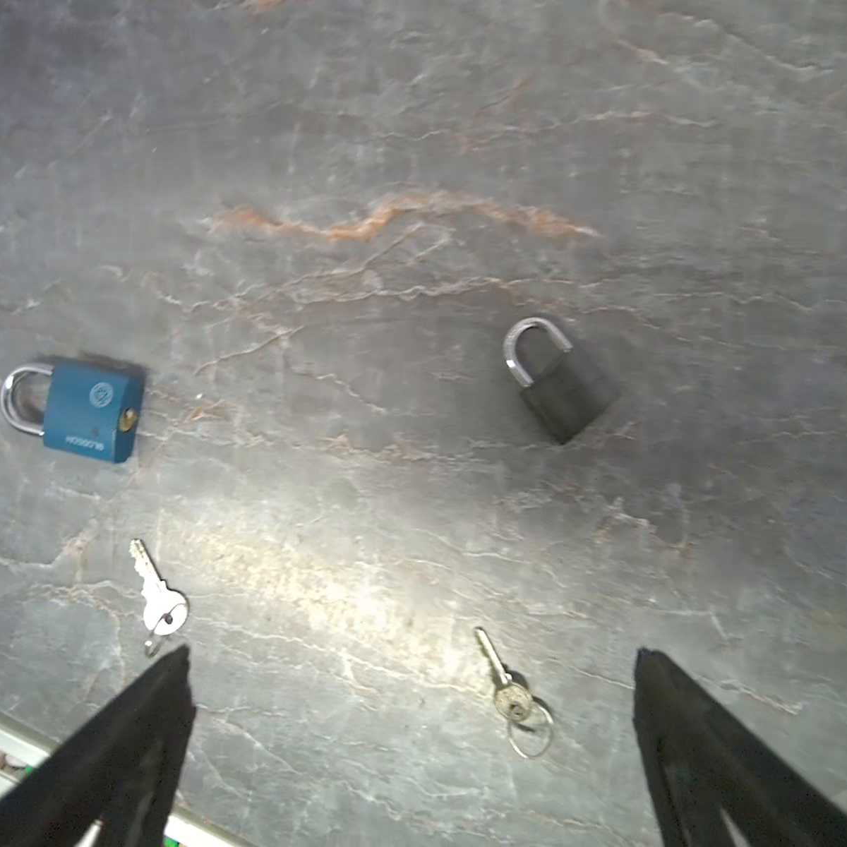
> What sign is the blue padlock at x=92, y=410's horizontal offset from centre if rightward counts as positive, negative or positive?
negative
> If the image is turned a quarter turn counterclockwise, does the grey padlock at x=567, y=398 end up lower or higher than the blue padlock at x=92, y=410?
higher
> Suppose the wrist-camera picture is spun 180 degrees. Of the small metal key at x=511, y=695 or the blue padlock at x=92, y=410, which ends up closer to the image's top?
the small metal key
